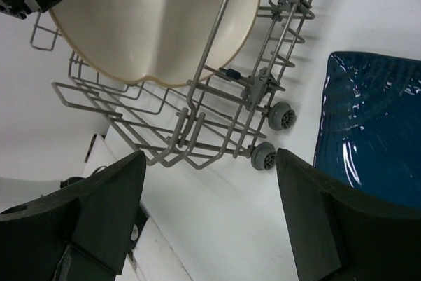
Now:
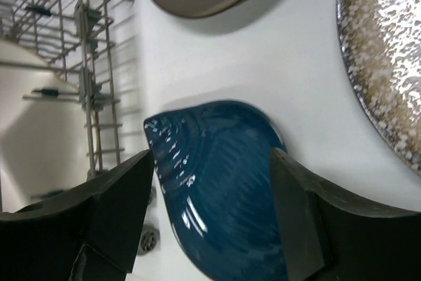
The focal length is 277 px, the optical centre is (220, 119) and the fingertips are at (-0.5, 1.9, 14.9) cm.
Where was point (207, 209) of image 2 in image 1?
[367, 167]
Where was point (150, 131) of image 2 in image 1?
[333, 64]
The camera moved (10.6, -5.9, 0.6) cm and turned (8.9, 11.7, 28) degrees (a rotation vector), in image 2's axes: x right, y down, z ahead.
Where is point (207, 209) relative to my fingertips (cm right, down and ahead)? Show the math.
Match in image 1: (367, 167)
Lens distortion: small
Corrected for the turn = (367, 167) rotated by (-8.9, -11.7, -28) degrees = (319, 147)
Disparity in x = 319 - 207 = 112 px
Pixels from centre = 319 - 220 = 99 px
Depth = (focal length × move right - pixels from centre × move ahead) / disparity = (277 × 10.6 - 99 × 0.6) / 112 = (2936.2 - 59.4) / 112 = 2876.8 / 112 = 25.7 cm
Right of the camera = (x - centre x) × depth / focal length = (207 - 220) × 25.7 / 277 = -1.2 cm
Down from the camera = (y - centre y) × depth / focal length = (209 - 119) × 25.7 / 277 = 8.4 cm
From the fingertips = (right, down, depth) - fingertips = (-1.2, 8.4, 25.7) - (-0.5, 1.9, 14.9) = (-0.7, 6.5, 10.8) cm
Between the fingers? no
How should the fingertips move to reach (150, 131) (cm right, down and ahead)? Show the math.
Match in image 1: (333, 64)
Lens distortion: small
Corrected for the turn = (333, 64) rotated by (-8.9, -11.7, -28) degrees = (246, 78)
Disparity in x = 246 - 150 = 96 px
Pixels from centre = 246 - 220 = 26 px
Depth = (focal length × move right - pixels from centre × move ahead) / disparity = (277 × 10.6 - 26 × 0.6) / 96 = (2936.2 - 15.6) / 96 = 2920.6 / 96 = 30.4 cm
Right of the camera = (x - centre x) × depth / focal length = (150 - 220) × 30.4 / 277 = -7.7 cm
Down from the camera = (y - centre y) × depth / focal length = (131 - 119) × 30.4 / 277 = 1.3 cm
From the fingertips = (right, down, depth) - fingertips = (-7.7, 1.3, 30.4) - (-0.5, 1.9, 14.9) = (-7.2, -0.6, 15.5) cm
Between the fingers? no
